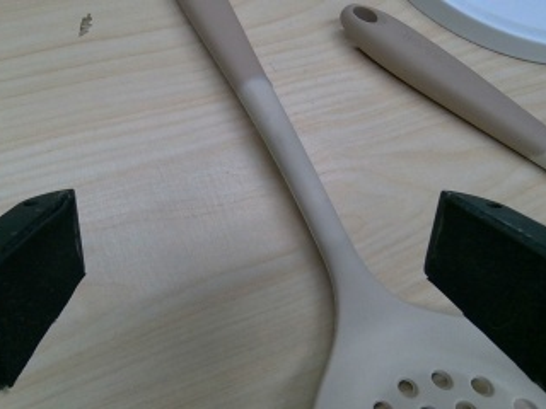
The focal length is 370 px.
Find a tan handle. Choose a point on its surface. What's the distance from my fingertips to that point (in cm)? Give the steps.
Where the fingertips would meet: pixel (261, 211), depth ≈ 11.2 cm
Tan handle: pixel (405, 53), depth ≈ 18.3 cm
Forward = object depth - fingertip depth = 18.3 - 11.2 = 7.1 cm
Right of the fingertips ≈ 7.8 cm
Down from the fingertips ≈ -7.7 cm
Total distance = √(forward² + right² + down²) = √(7.1² + 7.8² + (-7.7)²) = 13.1 cm
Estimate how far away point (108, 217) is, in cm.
16.2
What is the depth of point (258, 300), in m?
0.152
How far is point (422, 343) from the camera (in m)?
0.140
